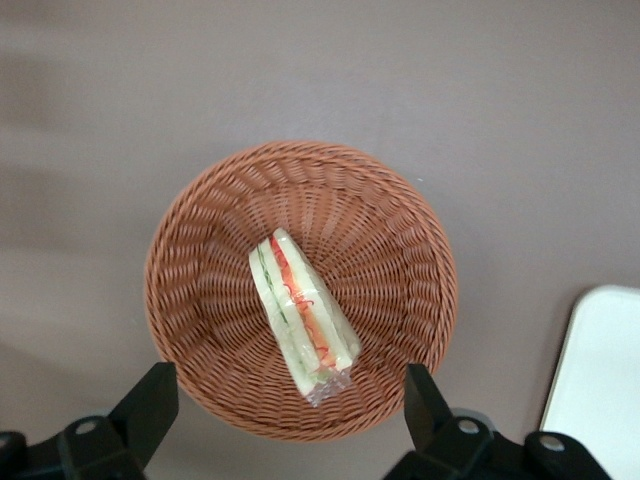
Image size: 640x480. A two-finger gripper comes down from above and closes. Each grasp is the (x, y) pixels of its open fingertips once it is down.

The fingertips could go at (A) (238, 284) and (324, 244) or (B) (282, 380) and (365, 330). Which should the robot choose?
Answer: B

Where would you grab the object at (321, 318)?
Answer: [[275, 352], [343, 309]]

